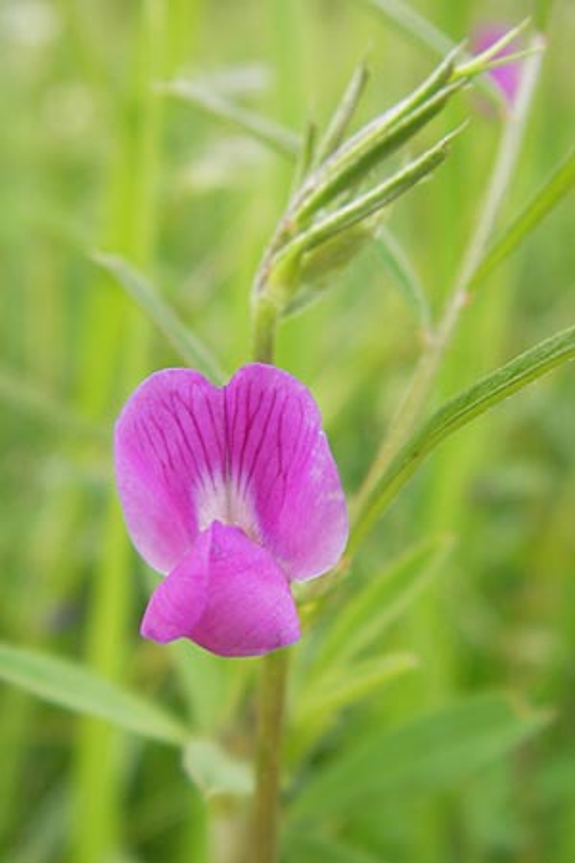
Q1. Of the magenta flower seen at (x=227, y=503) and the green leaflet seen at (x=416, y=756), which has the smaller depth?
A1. The magenta flower.

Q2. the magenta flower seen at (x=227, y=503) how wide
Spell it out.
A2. Seventeen millimetres.

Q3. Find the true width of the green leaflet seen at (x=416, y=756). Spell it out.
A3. Six millimetres.

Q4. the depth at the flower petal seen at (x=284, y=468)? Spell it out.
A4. One hundred thirty-one millimetres.

